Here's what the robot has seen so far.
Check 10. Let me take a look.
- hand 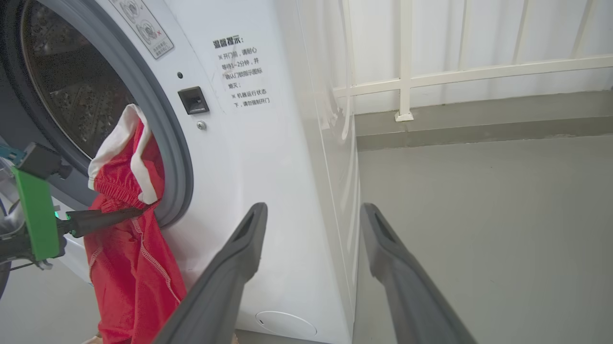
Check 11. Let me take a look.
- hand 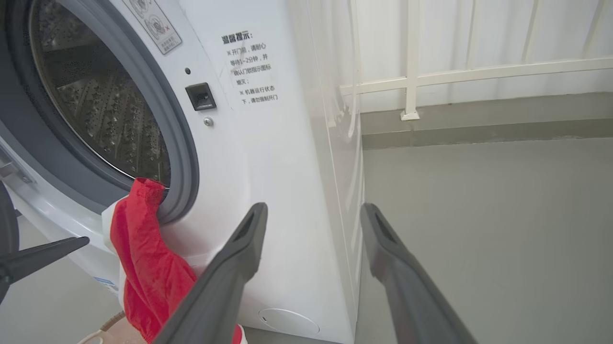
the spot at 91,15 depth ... 0.171m
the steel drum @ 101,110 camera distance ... 0.477m
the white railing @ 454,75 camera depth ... 0.784m
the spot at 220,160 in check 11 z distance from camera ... 0.226m
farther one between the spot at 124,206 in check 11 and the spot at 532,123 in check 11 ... the spot at 532,123 in check 11
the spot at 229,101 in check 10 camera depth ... 0.164m
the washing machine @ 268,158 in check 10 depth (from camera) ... 0.184m
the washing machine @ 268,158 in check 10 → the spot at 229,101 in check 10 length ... 0.050m
